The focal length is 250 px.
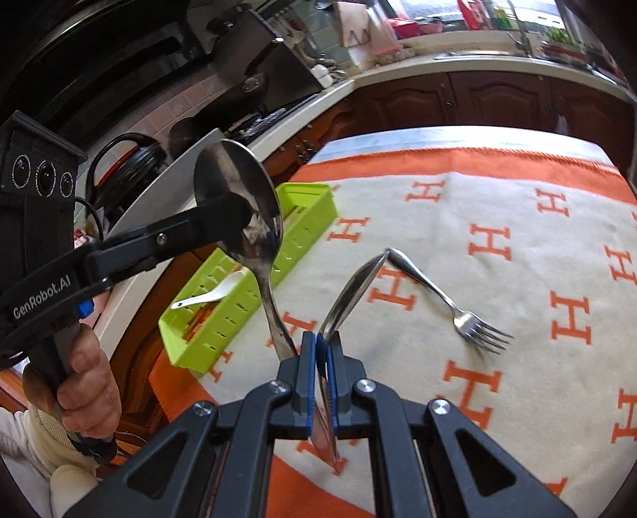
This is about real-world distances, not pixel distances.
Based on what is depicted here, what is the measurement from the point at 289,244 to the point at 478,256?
8.22 inches

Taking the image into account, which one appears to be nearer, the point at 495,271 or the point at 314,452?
the point at 314,452

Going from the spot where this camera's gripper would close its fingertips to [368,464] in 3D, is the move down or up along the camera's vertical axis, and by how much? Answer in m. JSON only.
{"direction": "down", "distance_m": 0.099}

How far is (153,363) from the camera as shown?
38.9 centimetres

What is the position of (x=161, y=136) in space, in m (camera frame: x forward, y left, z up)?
(0.713, 0.639, 0.555)

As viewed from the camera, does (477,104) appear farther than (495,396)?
Yes

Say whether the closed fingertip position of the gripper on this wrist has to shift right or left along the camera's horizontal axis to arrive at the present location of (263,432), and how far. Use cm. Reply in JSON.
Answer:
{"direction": "left", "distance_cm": 1.7}

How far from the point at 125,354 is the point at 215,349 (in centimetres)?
27.5

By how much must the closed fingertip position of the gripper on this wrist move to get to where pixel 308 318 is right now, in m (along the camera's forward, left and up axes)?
(0.115, 0.012, -0.009)

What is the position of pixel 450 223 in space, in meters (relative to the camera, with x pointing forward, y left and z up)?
(0.234, -0.142, 0.055)

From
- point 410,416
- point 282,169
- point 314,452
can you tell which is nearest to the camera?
point 410,416

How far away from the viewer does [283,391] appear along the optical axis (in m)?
0.07

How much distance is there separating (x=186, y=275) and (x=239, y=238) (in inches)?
15.43

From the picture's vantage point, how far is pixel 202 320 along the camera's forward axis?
315mm

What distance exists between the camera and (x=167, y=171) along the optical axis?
0.39 meters

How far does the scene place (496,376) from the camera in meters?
0.13

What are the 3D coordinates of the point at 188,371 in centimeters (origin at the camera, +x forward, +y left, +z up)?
(27.5, 17.7, -13.0)

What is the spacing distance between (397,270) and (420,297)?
0.133 feet

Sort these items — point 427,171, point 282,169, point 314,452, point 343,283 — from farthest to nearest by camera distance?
point 282,169
point 427,171
point 343,283
point 314,452

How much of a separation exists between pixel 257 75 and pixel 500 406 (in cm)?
86.5

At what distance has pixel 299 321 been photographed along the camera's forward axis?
0.811 feet

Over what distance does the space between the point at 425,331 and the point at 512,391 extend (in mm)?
89

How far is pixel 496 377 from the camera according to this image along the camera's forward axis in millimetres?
130

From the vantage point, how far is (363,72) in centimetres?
75.8

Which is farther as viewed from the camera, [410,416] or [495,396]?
[495,396]

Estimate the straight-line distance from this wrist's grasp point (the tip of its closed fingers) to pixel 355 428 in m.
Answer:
0.07

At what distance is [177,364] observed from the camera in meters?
0.23
